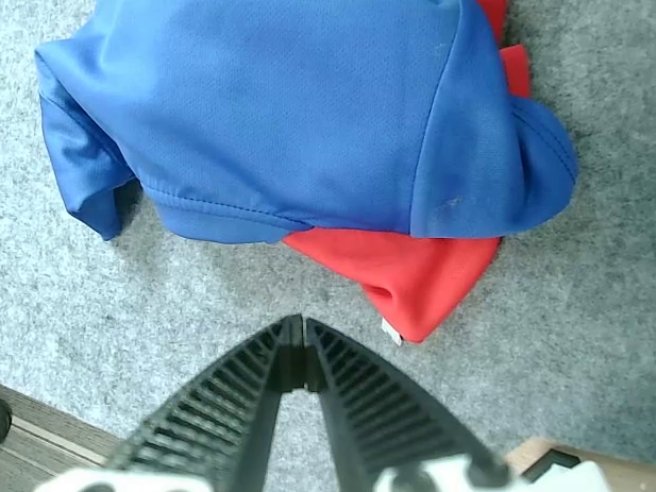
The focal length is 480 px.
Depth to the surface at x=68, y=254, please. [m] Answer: 0.339
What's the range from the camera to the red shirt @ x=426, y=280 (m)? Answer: 0.236
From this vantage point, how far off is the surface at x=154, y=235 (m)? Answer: 0.316
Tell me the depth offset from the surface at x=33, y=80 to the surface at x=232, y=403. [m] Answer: -0.251
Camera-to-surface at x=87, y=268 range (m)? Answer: 0.334
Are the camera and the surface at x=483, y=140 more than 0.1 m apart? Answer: Yes
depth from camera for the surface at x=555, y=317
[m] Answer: 0.239
